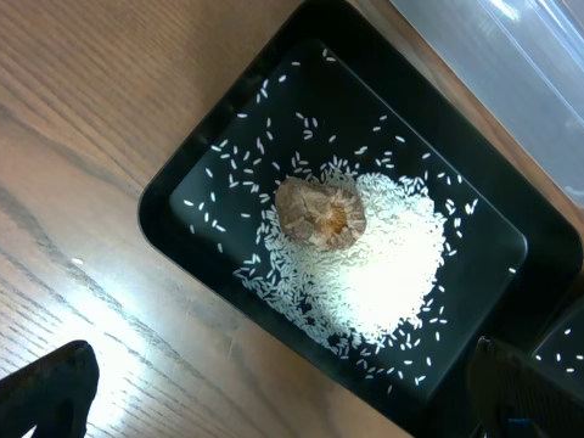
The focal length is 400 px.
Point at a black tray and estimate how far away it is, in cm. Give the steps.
Pixel: (347, 89)
Opposite edges: (221, 101), (522, 347)
Apparent size = sqrt((522 - 221)^2 + (347 - 101)^2) = 389 px
Actual size: about 28.8 cm
Depth = focal length * actual size / apparent size = 400 * 28.8 / 389 = 29.6 cm
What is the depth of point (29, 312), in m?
0.246
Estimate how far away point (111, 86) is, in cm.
25.2
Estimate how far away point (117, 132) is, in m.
0.253
